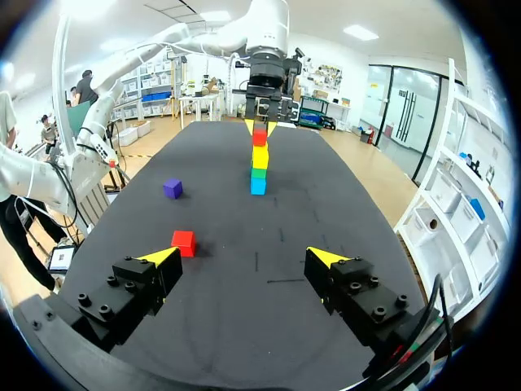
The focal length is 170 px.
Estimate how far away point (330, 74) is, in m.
3.472
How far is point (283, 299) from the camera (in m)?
0.201
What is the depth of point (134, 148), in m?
2.290
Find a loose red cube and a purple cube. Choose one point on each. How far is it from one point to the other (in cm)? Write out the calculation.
Loose red cube: pixel (182, 241), depth ≈ 23.2 cm
Purple cube: pixel (172, 187), depth ≈ 33.2 cm
Gap across the image ≈ 10.0 cm
Depth gap = 33.2 - 23.2 = 10.0 cm
Total distance = √(gap across the image² + depth gap²) = √(10.0² + 10.0²) = 14.1 cm
